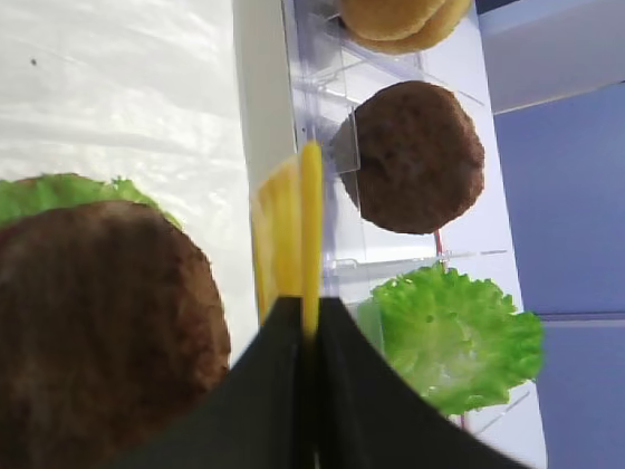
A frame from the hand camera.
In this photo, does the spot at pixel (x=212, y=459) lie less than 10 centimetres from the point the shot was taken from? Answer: Yes.
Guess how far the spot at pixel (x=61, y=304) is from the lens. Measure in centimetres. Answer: Approx. 15.3 centimetres.
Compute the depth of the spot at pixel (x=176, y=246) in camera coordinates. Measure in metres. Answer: Approx. 0.190 metres.
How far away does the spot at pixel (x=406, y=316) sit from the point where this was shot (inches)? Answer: Approx. 12.5 inches.
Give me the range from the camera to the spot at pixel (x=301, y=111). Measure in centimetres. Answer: Approx. 33.0 centimetres.
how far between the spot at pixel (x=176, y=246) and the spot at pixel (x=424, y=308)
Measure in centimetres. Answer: Approx. 16.9 centimetres.
